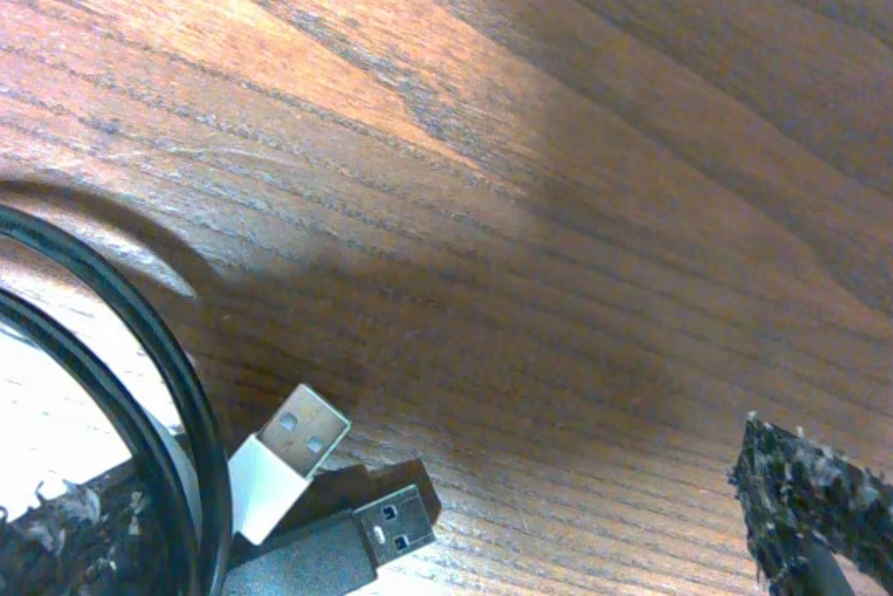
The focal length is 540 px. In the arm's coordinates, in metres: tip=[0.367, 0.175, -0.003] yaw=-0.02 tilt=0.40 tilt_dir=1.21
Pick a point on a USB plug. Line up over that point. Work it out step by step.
USB plug: pixel (280, 456)
Spot straight below the gripper: (449, 475)
Offset right in the image ≈ -0.030 m
Offset up in the image ≈ 0.006 m
Image right, in the arm's axes = (cos(yaw), sin(yaw)) = (cos(-0.02), sin(-0.02)) = (1.000, -0.020)
Image up, in the arm's axes = (-sin(yaw), cos(yaw)) = (0.020, 1.000)
Move = offset right · image right + offset up · image up = -0.030 · (1.000, -0.020) + 0.006 · (0.020, 1.000) = (-0.030, 0.007) m
New position = tip + move = (0.367, 0.175) + (-0.030, 0.007) = (0.337, 0.182) m
Distance to move = √((-0.030)² + 0.007²) = 0.031 m
Lined up before moving (within 0.02 m)? 0.031 ≥ 0.02, so no
